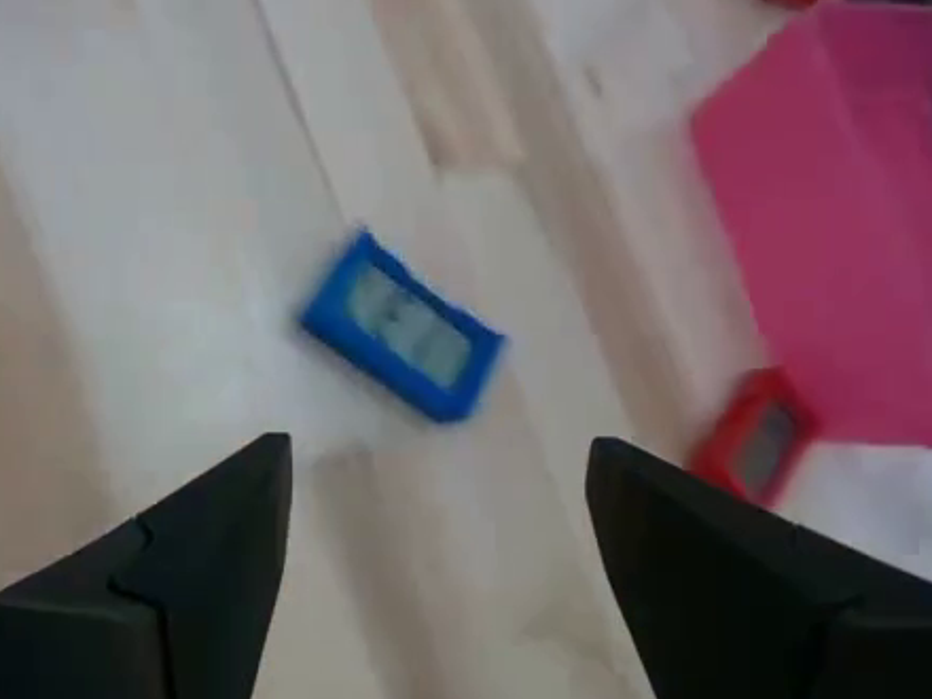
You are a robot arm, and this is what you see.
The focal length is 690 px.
Operator: Still short of the blue block after the jaws advance 0.06 m straight ahead?
Options: No | Yes
Robot: Yes
Operator: Quick one: lateral offset from the jaws to the blue block? Measure in m. Round it.
Robot: 0.01 m to the left
